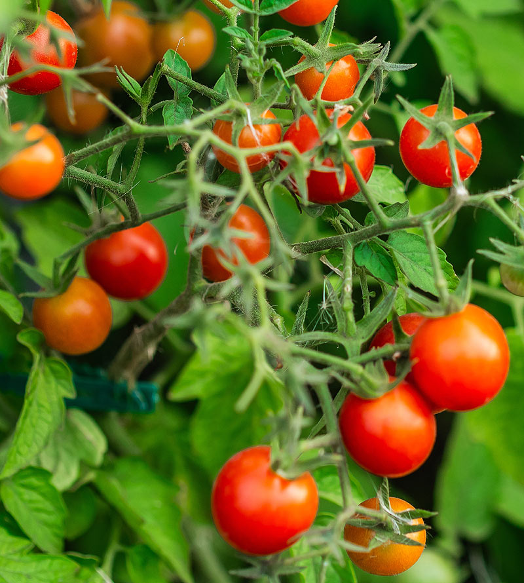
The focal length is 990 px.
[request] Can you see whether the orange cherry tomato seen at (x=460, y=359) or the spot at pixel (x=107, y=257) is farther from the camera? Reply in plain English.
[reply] I'd go with the spot at pixel (x=107, y=257).
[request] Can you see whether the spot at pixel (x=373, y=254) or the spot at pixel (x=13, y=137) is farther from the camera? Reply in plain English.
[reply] I'd go with the spot at pixel (x=373, y=254).
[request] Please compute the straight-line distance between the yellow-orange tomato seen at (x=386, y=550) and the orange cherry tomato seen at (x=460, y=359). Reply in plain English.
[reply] Around 7.1 centimetres, point to point.
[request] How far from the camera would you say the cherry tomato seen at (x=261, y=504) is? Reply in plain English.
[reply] The cherry tomato seen at (x=261, y=504) sits about 27.1 centimetres away.
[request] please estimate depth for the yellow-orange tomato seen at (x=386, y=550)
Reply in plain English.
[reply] It's 30.4 centimetres away.
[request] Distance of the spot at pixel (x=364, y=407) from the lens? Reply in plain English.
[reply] It's roughly 27.9 centimetres from the lens.
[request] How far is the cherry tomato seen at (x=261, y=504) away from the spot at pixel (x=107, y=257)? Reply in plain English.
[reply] roughly 15.8 centimetres
